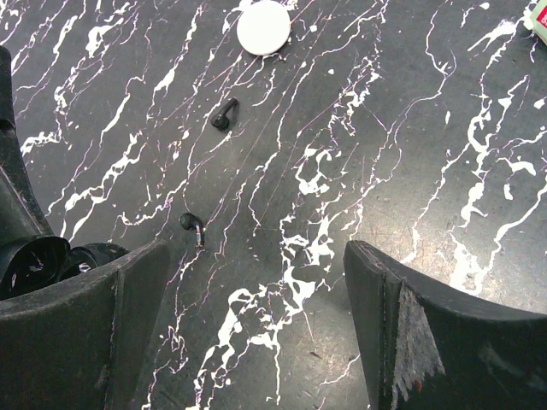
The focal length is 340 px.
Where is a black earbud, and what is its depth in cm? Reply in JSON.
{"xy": [191, 222], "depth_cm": 29.3}
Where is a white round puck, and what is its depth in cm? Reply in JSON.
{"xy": [265, 23], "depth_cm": 30.3}
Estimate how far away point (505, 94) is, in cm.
24.4
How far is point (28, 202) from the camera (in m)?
0.14
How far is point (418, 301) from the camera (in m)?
0.08
